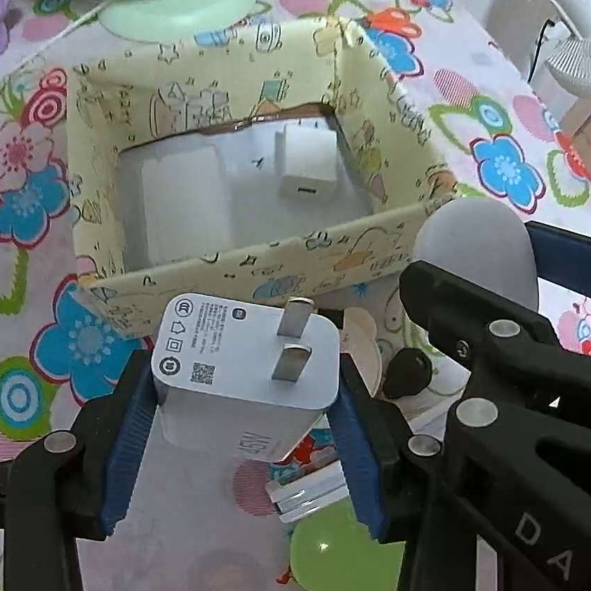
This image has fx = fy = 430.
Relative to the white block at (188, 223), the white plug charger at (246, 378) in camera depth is closer.
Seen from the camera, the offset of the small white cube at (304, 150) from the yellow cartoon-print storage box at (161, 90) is 9.6 centimeters to the right, 3.6 centimeters down and 2.6 centimeters forward.
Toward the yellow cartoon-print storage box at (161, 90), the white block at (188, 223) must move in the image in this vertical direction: up.
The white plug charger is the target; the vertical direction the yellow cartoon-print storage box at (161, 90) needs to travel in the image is down.
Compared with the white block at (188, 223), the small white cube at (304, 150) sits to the right in the photo.
